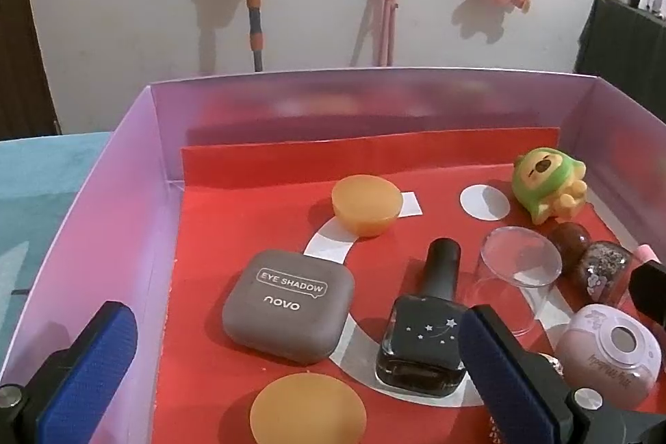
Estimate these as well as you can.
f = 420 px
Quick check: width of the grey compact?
4.6 cm
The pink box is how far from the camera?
16.0 cm
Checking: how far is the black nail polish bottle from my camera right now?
13.7 cm
